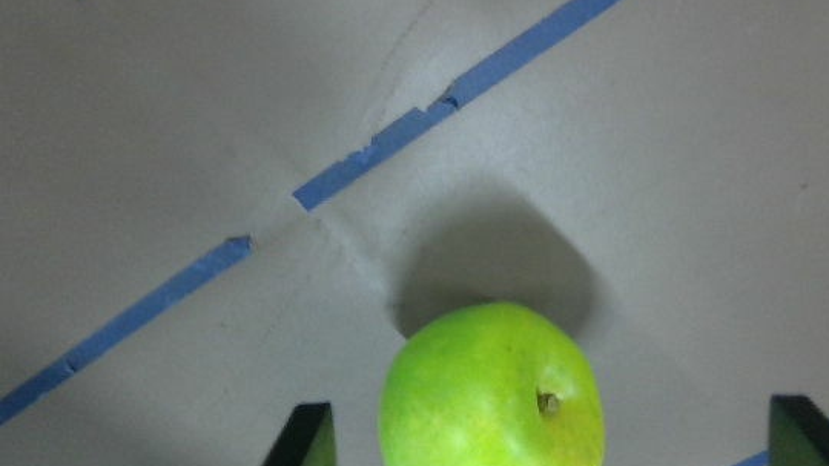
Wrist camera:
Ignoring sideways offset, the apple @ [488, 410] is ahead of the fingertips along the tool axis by 0.071 m.
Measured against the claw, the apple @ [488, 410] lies left.
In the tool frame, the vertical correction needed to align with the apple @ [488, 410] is 0.033 m down.
